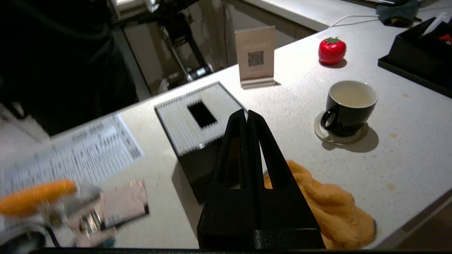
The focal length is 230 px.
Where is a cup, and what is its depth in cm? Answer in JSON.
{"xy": [352, 99], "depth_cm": 48.0}
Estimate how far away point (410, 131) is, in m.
0.49
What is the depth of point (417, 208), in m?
0.38
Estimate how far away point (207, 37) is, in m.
1.91
